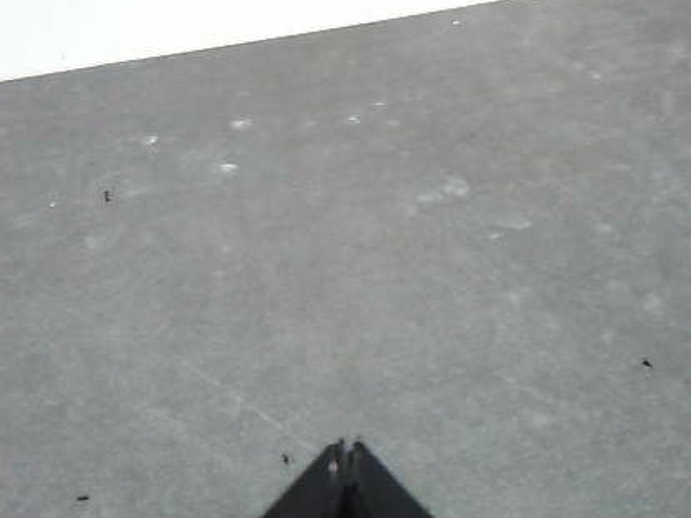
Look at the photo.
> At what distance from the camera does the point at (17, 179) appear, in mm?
493 millimeters
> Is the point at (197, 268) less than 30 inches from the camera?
Yes
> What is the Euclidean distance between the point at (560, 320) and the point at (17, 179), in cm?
35.6 centimeters
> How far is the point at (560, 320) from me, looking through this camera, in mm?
322 millimeters
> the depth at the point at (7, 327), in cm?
35.4 centimeters
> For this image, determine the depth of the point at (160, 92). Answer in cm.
61.0 centimeters
